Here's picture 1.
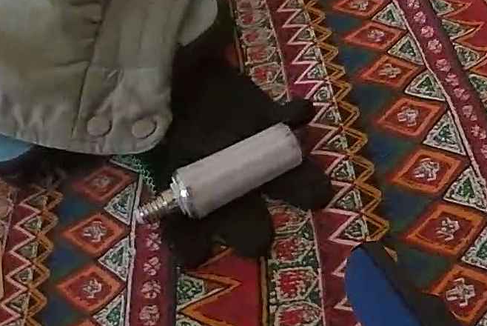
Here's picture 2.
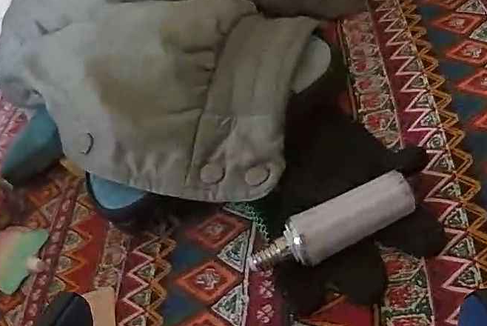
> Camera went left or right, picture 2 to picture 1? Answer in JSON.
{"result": "right"}
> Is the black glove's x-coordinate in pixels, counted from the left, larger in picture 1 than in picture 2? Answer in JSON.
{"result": "no"}
